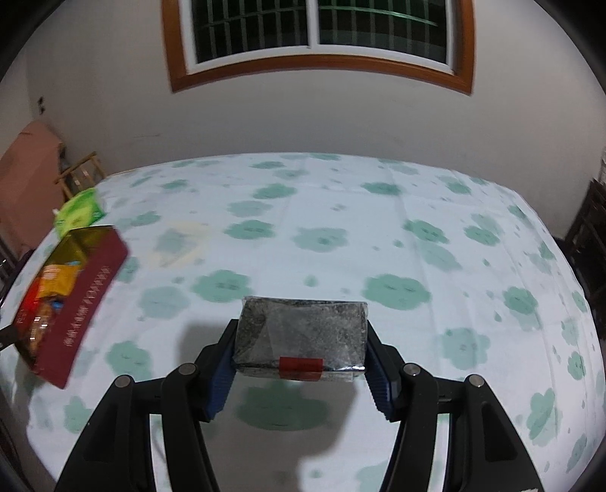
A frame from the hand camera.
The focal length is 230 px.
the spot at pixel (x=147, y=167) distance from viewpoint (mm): 548
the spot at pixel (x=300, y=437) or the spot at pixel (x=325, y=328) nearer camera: spot at pixel (x=325, y=328)
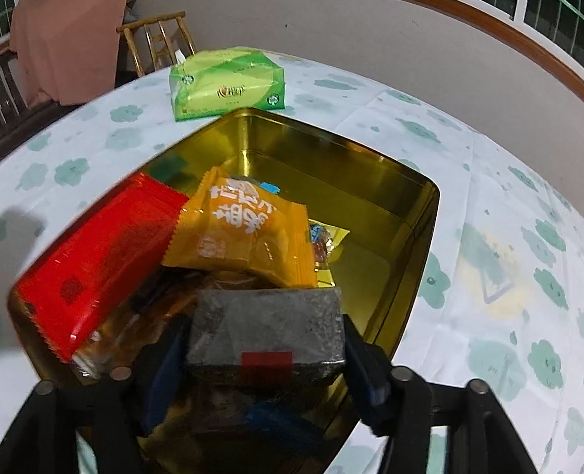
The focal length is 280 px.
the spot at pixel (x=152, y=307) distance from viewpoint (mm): 123
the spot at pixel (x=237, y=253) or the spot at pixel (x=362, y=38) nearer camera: spot at pixel (x=237, y=253)
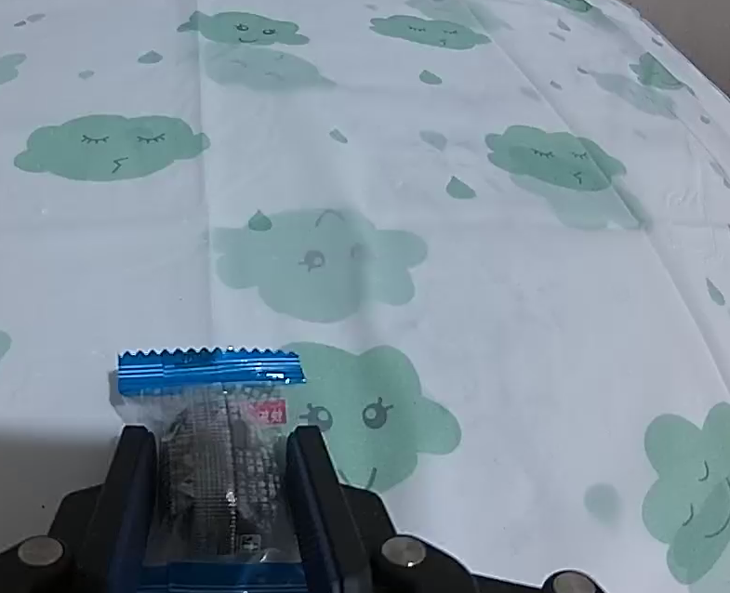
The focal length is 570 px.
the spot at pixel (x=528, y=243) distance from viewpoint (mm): 197
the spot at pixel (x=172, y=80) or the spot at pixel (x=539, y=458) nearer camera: spot at pixel (x=539, y=458)
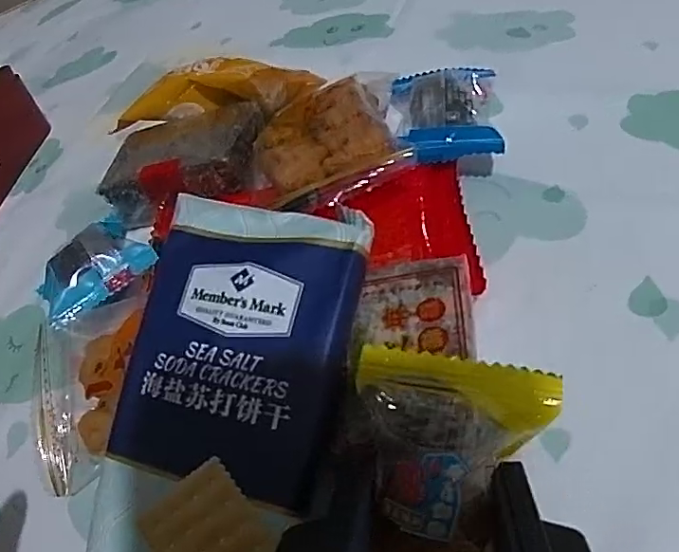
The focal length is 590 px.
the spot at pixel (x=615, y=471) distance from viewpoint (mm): 122
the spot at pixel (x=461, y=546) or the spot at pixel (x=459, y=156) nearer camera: spot at pixel (x=461, y=546)
